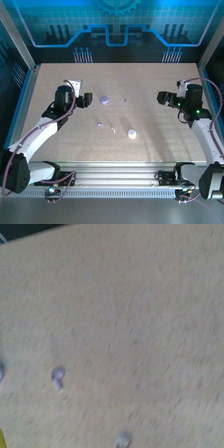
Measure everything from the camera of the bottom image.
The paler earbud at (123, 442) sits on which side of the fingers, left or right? left
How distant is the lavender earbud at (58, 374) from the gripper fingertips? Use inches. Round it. ~12 inches
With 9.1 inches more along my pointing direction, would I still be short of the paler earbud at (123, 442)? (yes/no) no
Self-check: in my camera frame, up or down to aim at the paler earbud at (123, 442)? down
